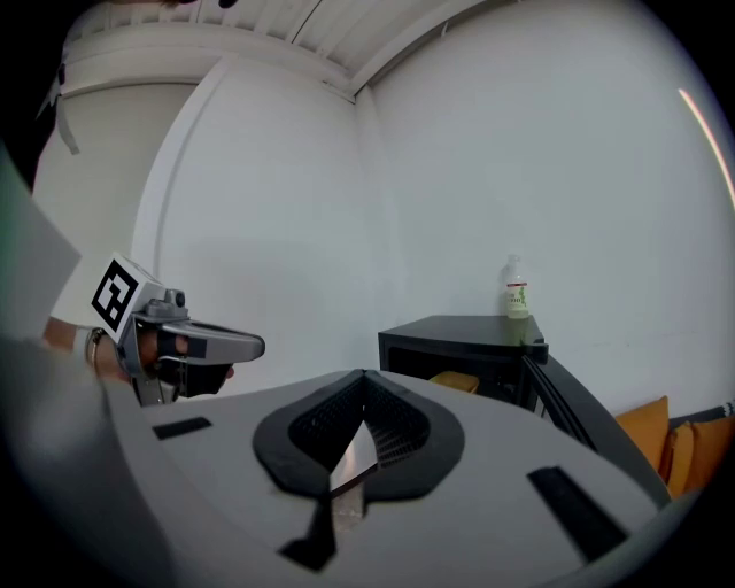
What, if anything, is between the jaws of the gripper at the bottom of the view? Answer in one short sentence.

A pale, pointed object that looks like a blade is between the jaws.

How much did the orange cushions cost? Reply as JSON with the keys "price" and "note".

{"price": null, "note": "The photo can't show what the cushions cost."}

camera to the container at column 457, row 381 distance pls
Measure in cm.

42.1

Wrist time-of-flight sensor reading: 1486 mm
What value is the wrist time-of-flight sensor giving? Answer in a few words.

1486 mm

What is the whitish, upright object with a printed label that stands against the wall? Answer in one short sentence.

It is a bottle.

